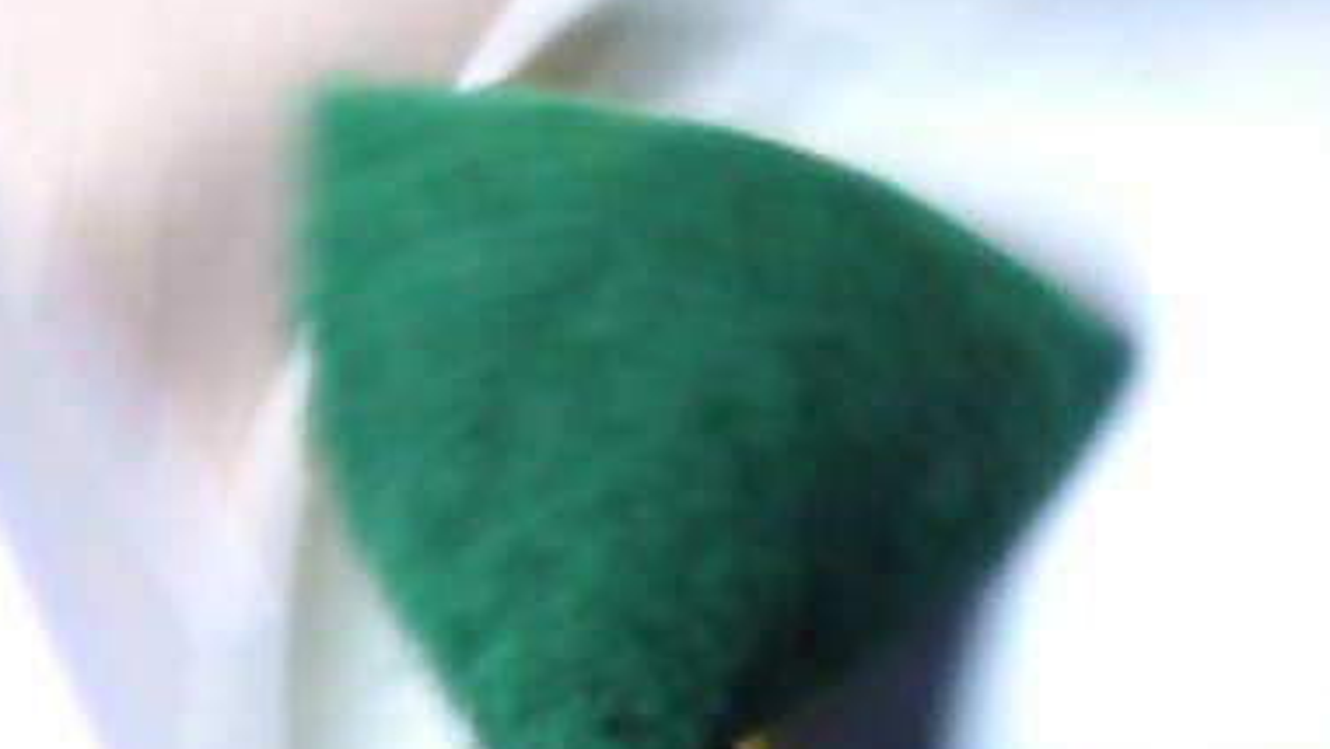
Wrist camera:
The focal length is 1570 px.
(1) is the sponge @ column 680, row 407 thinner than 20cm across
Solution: yep
